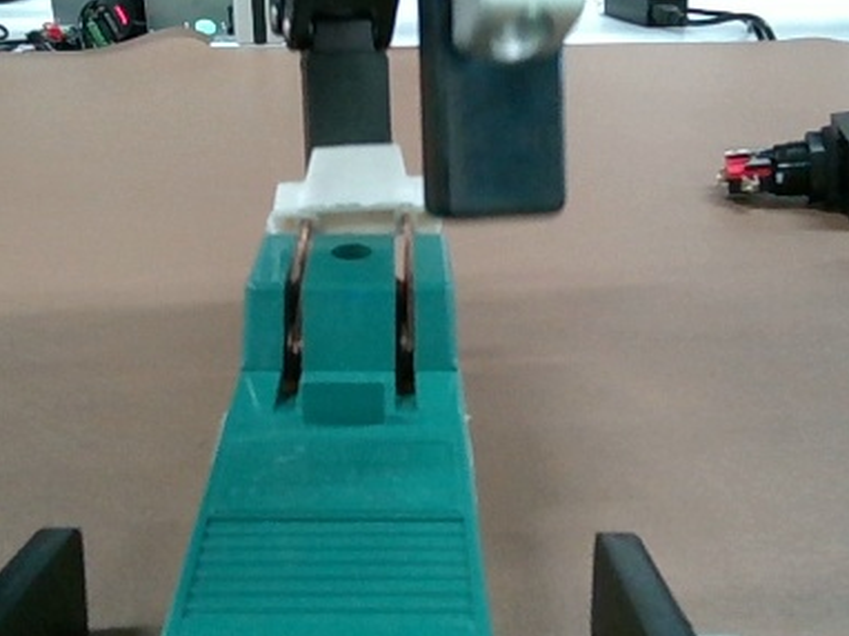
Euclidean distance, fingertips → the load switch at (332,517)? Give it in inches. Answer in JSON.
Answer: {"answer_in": 1.6}
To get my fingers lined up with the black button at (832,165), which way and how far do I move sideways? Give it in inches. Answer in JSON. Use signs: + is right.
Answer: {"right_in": 7.1}
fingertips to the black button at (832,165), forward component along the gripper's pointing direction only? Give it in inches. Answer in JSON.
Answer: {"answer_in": 6.9}
